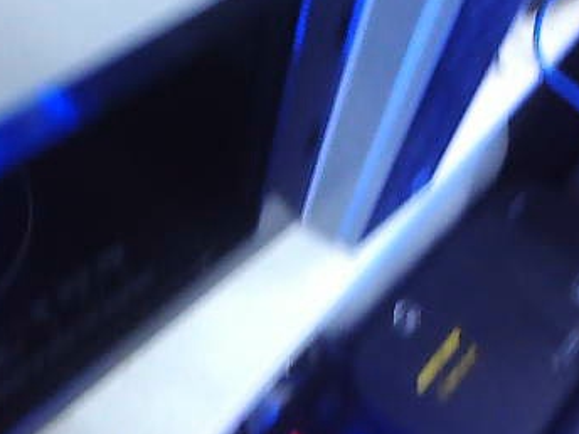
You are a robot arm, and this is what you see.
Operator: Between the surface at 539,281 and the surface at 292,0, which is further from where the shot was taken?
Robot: the surface at 539,281
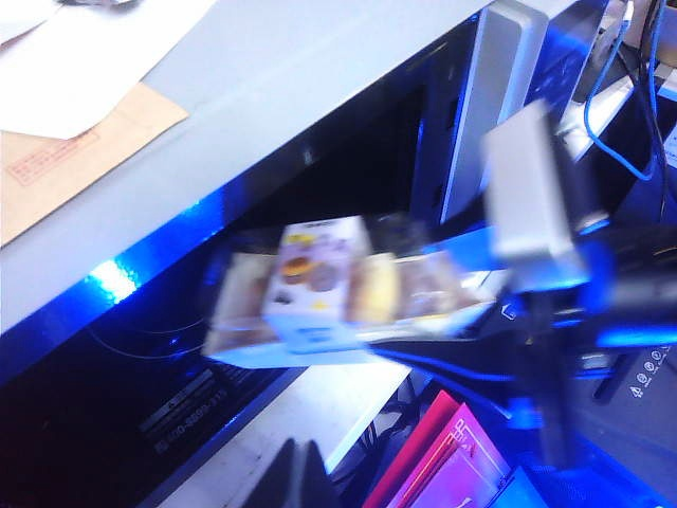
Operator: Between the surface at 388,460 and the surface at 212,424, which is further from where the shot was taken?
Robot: the surface at 388,460
